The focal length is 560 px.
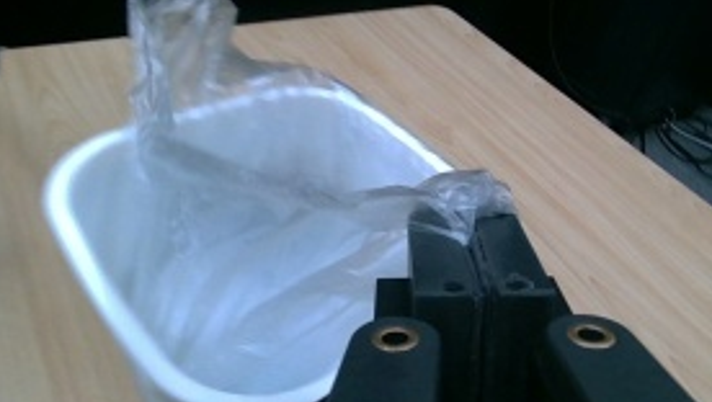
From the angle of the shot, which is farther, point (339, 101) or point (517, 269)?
point (339, 101)

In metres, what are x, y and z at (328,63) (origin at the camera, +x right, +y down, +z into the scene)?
(-0.025, -0.138, 0.571)

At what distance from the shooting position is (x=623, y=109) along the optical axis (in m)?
1.596

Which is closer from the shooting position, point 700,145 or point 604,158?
point 604,158

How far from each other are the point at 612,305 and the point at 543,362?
352 mm

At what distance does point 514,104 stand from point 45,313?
17.29 inches

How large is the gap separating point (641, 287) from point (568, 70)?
1.402 metres

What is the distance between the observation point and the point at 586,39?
61.46 inches

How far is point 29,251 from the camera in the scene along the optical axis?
35.8 centimetres

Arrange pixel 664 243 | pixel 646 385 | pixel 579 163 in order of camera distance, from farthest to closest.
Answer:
pixel 579 163 → pixel 664 243 → pixel 646 385

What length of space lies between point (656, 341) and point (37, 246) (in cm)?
40.3

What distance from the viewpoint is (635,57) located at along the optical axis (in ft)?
4.919

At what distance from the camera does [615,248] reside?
1.386 ft

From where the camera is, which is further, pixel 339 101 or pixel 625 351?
pixel 339 101

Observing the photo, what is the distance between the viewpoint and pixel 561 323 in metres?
0.070

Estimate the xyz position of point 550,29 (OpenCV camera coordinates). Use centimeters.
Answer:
(58.5, -51.5, 163.7)

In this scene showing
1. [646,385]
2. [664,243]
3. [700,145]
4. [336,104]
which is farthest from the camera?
[700,145]

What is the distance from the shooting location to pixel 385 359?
2.60 inches

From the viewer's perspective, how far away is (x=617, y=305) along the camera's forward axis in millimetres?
380

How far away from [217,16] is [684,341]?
356 mm

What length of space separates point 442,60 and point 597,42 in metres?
1.150

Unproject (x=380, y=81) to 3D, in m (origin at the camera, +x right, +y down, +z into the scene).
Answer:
(0.026, -0.119, 0.560)

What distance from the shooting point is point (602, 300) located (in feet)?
1.254
